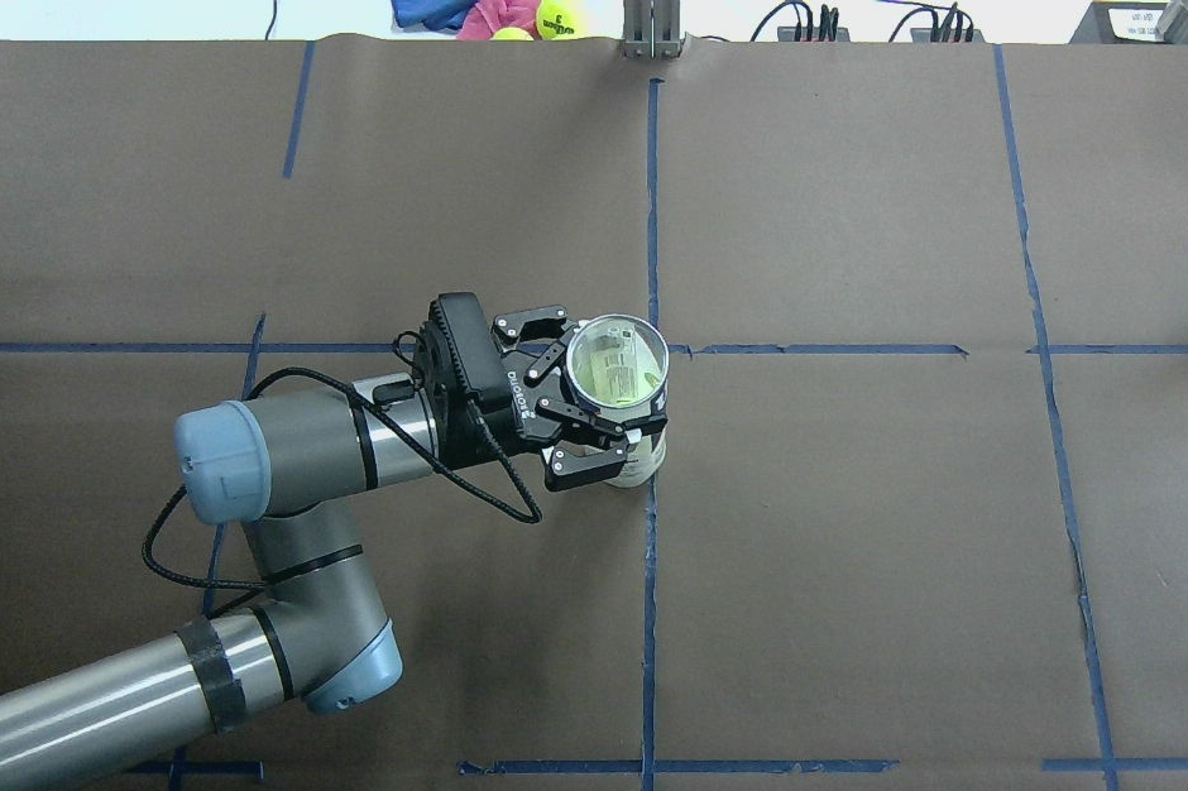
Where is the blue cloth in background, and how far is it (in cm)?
(408, 15), 117.6 cm
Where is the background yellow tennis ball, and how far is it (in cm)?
(554, 19), 112.2 cm
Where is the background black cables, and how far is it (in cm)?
(828, 28), 110.6 cm
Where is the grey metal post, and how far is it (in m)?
(651, 28), 0.991 m
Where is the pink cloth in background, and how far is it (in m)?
(488, 17), 1.159 m
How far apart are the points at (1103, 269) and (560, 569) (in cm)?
64.7
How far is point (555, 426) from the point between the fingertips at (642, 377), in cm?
9.2
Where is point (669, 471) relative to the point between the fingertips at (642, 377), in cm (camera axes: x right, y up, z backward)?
2.0, -7.8, -15.2
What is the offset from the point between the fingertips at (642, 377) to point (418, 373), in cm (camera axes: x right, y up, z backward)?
-14.4, -0.8, 11.6
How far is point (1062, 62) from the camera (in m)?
1.031
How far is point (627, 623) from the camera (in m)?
0.797
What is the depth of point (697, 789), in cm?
74.8
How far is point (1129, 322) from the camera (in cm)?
90.9
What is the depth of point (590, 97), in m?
1.016
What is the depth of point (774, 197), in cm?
96.7
